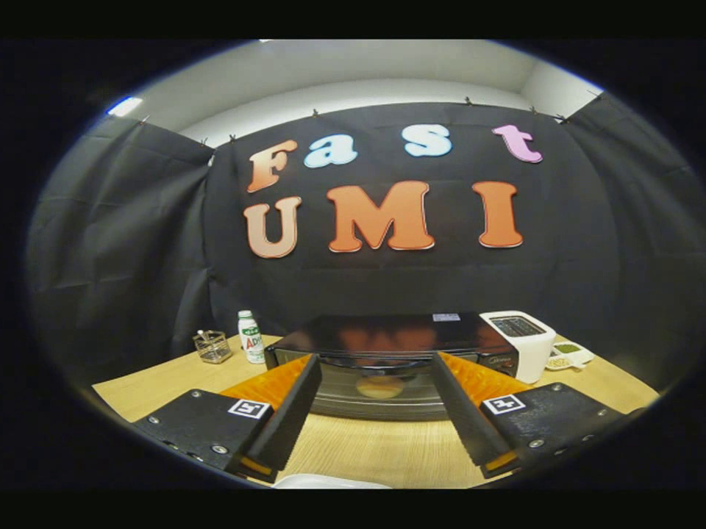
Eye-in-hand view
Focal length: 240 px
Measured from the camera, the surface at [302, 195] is 38.6 in away.
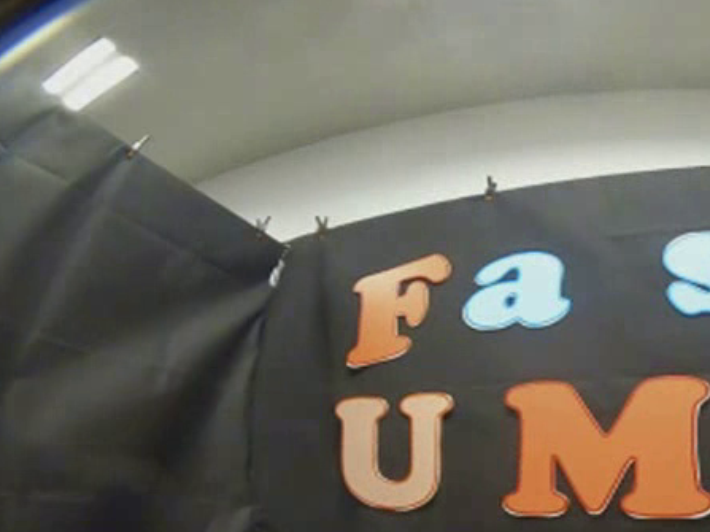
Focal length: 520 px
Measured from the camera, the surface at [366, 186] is 97.8 in away.
